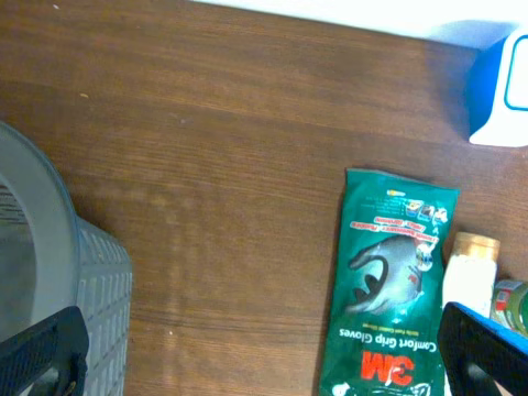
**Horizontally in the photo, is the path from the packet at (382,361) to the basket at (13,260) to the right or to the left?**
Left

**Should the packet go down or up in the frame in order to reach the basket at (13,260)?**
Up

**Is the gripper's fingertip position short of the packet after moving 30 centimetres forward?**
No

